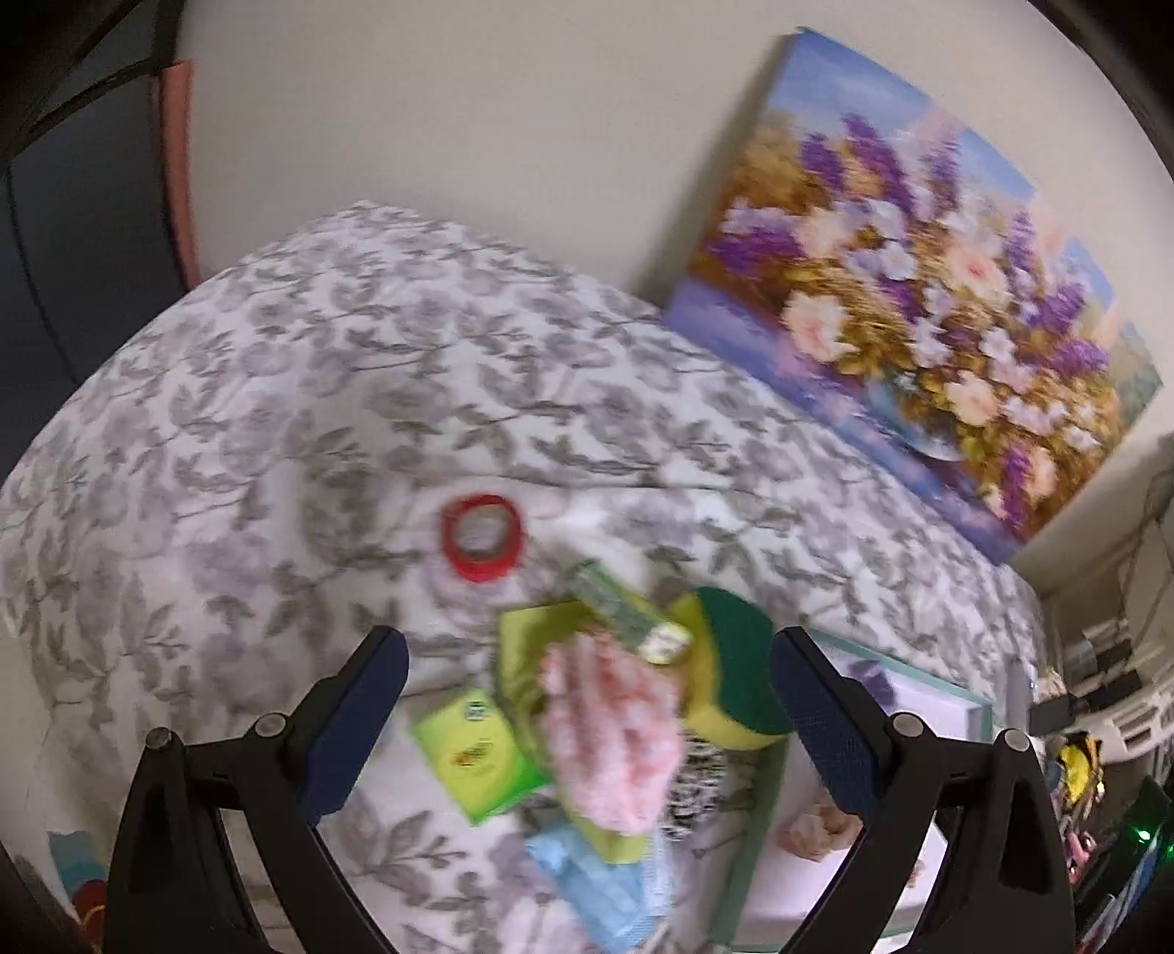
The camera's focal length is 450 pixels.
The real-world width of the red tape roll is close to 5.2 centimeters.
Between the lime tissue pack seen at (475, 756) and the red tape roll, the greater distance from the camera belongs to the red tape roll.
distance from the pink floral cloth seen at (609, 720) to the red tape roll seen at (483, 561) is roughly 13.4 centimeters
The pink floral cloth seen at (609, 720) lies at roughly 19.6 centimeters from the camera.
